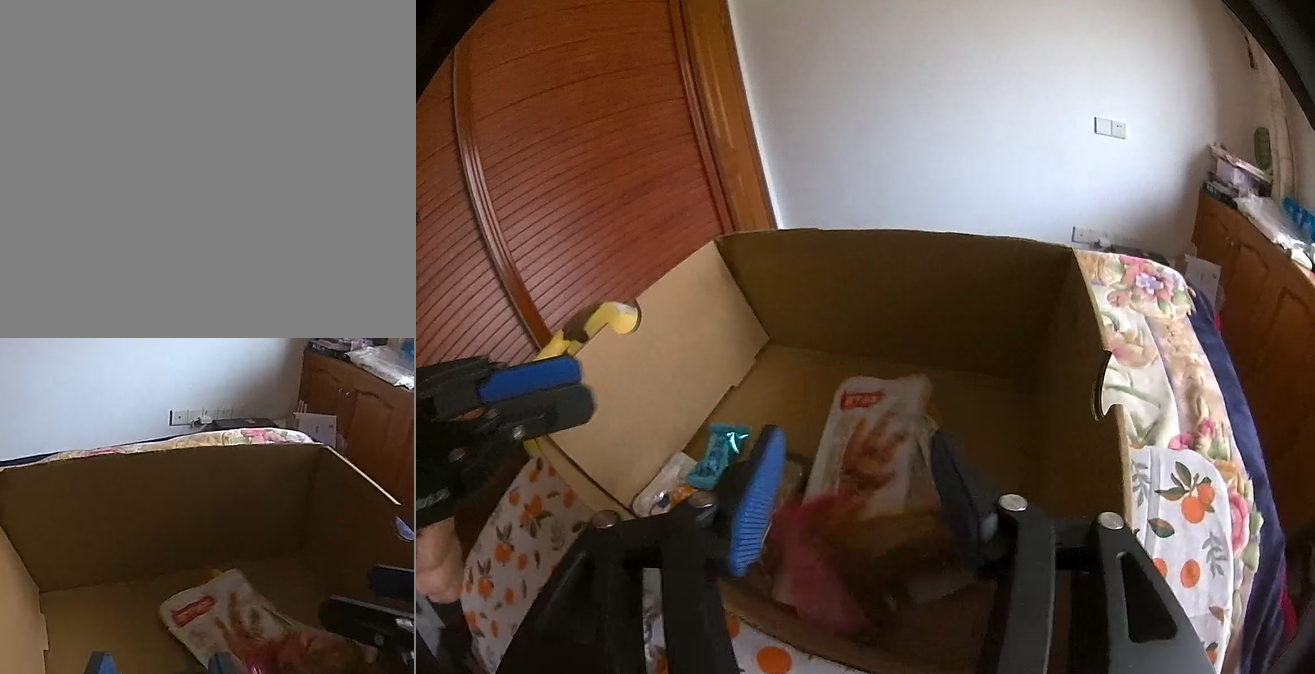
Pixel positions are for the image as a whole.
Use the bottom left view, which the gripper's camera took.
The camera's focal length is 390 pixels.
1. How far does the open cardboard box at 140,518 lie from the point of view of this shot?
Around 0.321m.
2. From where the camera stands, is pixel 51,543 or pixel 308,449 closer?
Pixel 51,543.
3. What distance separates pixel 236,483 from the camera?
Depth: 0.338m.
4. closer to camera: pixel 33,613 or pixel 243,503?
I'd say pixel 33,613.
5. Find the distance between pixel 160,470 and the camera.
It's 0.306m away.
6. Where along the depth axis is pixel 159,350, counting from the camera?
It's roughly 1.790m from the lens.
